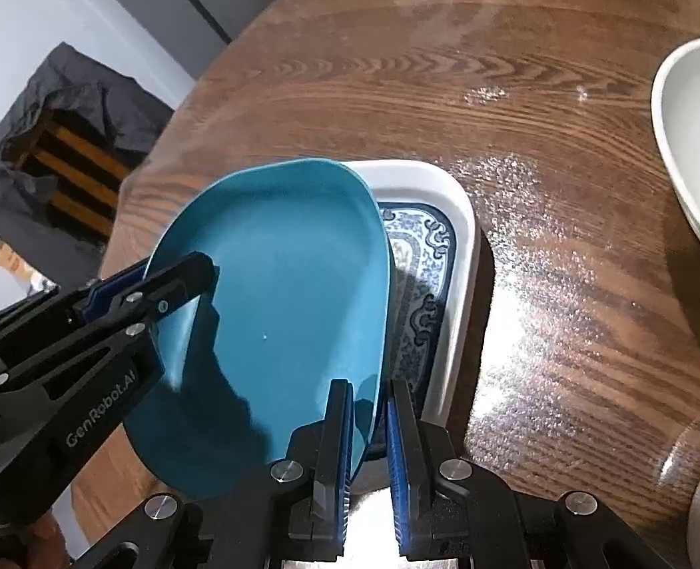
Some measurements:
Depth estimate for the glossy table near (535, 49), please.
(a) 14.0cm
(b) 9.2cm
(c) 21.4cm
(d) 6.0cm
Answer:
(c)
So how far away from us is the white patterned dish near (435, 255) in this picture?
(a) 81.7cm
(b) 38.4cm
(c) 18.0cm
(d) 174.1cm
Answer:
(c)
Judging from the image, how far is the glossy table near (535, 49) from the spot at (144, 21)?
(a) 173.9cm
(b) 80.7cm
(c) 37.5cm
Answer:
(a)
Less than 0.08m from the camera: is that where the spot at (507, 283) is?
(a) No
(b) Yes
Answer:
(a)
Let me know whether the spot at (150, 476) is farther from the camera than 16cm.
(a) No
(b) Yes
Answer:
(b)
